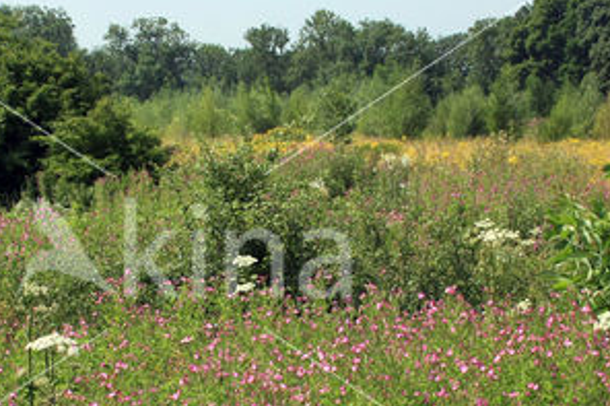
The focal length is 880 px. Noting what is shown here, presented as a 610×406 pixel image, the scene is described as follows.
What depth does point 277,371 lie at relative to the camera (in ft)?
14.0

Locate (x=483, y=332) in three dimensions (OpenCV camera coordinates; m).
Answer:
(0.96, 0.71, 4.95)

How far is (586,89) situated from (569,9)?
21.6 m

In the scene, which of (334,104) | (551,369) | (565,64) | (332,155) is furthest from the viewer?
(565,64)

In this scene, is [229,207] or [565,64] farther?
[565,64]

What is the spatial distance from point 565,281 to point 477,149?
1109 cm

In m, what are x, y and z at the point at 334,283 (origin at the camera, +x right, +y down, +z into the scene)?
(0.22, 0.61, 6.73)

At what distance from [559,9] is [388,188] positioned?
4622cm

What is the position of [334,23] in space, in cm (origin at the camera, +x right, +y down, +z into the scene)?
(157, -1009, 5126)

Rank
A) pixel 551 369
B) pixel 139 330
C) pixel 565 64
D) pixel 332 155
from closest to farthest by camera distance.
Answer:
pixel 551 369, pixel 139 330, pixel 332 155, pixel 565 64

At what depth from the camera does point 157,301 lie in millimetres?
6403

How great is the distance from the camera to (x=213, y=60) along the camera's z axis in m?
53.7

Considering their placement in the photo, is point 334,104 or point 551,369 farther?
point 334,104

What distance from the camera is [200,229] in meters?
7.00

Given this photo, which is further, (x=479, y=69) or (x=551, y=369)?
(x=479, y=69)

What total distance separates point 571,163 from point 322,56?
37.8 m

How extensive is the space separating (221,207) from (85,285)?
1.34m

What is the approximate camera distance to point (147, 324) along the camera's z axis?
17.7ft

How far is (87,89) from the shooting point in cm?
1345

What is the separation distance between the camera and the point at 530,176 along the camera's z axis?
1179 cm

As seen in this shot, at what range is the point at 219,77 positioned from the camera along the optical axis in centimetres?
5142

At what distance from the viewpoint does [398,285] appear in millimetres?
6725

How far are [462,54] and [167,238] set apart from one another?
43.4 metres
